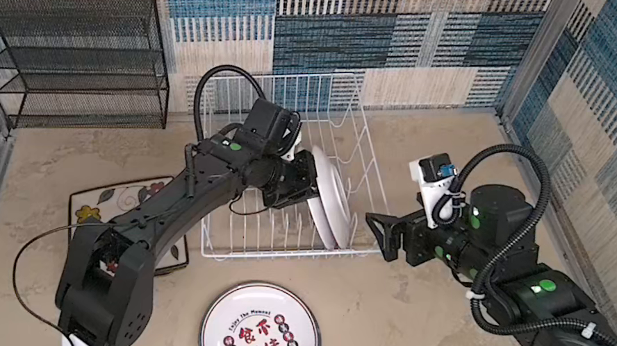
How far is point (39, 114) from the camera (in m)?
1.236
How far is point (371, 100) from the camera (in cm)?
125.2
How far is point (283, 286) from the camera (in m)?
0.935
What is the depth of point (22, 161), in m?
1.175
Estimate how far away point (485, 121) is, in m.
1.238
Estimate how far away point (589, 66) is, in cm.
97.9
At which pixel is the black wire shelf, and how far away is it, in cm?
(58, 48), 111.2 cm
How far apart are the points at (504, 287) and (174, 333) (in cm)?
54.1
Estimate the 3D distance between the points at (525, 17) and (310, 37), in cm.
43.9
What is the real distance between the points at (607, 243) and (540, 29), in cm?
44.3
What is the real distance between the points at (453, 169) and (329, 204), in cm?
27.8
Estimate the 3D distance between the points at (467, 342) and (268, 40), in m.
0.689
